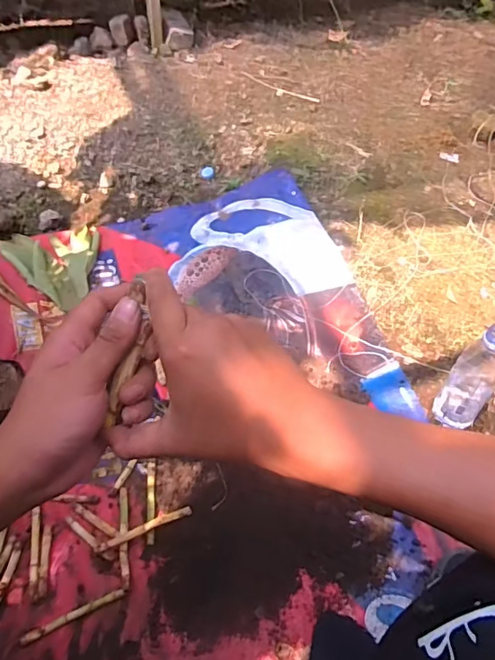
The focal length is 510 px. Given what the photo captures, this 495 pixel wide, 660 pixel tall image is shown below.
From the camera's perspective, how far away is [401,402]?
866 millimetres

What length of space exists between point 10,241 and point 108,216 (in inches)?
9.10

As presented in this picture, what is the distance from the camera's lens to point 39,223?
1.213 metres

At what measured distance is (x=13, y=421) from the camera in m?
0.299

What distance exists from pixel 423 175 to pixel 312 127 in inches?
14.51

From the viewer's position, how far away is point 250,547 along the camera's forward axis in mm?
726

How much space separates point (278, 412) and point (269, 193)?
0.990 metres

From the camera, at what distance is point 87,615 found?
2.244ft

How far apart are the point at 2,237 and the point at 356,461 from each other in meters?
1.107

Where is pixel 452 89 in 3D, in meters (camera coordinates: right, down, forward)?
(0.698, -0.819, 1.739)

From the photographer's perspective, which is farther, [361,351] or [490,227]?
[490,227]

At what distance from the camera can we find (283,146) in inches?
53.80

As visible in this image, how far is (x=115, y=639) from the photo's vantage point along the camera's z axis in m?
0.670

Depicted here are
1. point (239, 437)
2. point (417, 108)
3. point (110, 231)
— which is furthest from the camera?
point (417, 108)

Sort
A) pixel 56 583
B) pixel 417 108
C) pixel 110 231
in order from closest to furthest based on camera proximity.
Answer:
pixel 56 583 < pixel 110 231 < pixel 417 108

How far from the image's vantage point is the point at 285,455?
0.300 m

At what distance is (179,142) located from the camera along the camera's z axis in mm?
1466

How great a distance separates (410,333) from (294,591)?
1.628 ft

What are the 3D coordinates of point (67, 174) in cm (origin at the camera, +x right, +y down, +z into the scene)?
(-48.2, -41.5, 136.7)

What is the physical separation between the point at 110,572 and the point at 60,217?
2.772ft

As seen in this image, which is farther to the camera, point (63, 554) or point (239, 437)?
point (63, 554)

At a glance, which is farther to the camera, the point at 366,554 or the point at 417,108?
the point at 417,108

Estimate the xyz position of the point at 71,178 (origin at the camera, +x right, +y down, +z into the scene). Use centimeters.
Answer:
(-46.9, -40.3, 135.9)
